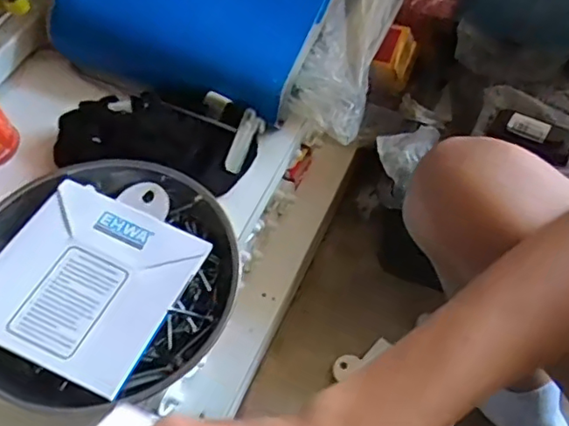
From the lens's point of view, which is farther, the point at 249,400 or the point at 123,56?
the point at 249,400

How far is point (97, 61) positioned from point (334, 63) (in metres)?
0.228

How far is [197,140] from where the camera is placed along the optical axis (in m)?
0.528

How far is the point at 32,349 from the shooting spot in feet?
1.381

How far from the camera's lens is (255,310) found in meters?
0.780

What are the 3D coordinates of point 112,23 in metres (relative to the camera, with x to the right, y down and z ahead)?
(-0.156, -0.175, 0.572)

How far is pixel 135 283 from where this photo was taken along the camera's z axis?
1.462 ft

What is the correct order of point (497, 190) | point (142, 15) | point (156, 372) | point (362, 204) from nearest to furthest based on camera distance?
point (497, 190) < point (156, 372) < point (142, 15) < point (362, 204)

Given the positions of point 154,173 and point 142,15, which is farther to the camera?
point 142,15

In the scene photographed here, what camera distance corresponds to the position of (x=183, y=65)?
0.572 meters

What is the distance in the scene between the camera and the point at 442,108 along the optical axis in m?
0.814

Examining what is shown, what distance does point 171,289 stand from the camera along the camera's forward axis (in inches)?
17.51

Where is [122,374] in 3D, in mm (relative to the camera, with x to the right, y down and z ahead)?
(-110, 112, 417)

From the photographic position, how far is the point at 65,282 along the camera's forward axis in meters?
0.444

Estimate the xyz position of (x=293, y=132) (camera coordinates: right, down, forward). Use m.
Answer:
(0.010, -0.077, 0.562)

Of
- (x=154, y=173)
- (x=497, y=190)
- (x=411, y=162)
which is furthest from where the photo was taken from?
(x=411, y=162)

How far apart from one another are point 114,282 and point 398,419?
0.854ft

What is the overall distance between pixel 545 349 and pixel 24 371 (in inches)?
13.66

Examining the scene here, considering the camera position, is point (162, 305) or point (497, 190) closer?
point (497, 190)

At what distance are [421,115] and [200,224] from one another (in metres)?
0.411

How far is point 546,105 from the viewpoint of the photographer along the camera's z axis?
76.1 cm

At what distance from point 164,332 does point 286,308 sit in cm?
37.0

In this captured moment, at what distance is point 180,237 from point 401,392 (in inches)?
9.87
